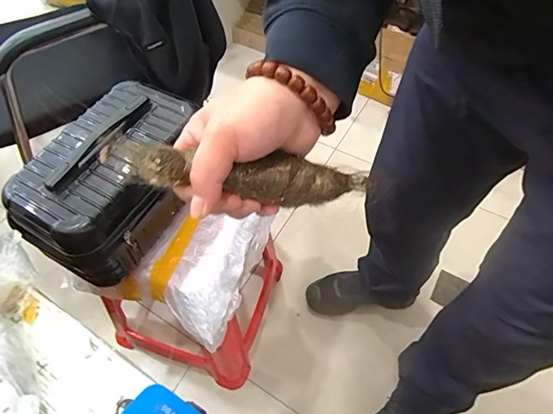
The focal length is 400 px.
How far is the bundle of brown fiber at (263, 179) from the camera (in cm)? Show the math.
Edge pixels: (129, 156), (365, 191)
Physical size ≈ 18.1 cm
Size in the image = sqrt((365 - 129)^2 + (191 - 156)^2) = 239 px
Distance from the camera = focal length * physical size / size in the image = 400 * 18.1 / 239 = 30.3 cm
